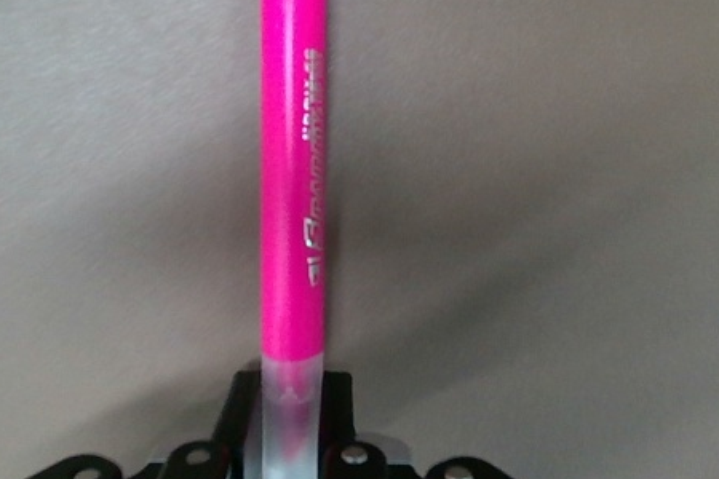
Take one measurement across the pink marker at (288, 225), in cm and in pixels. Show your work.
Real span ≈ 1.4 cm
Edge pixels: (262, 225), (323, 226)
Span in the image = √((323 − 262)² + (226 − 225)²) = 61 px
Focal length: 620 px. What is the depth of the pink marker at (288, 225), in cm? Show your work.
Depth = focal length × real span / span in the image = 620 × 1.4 / 61 = 14.2 cm
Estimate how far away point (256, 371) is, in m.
0.159
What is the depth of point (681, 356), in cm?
17.3
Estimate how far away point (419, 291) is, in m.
0.163
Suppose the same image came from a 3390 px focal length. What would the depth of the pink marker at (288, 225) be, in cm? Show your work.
Depth = focal length × real span / span in the image = 3390 × 1.4 / 61 = 77.8 cm
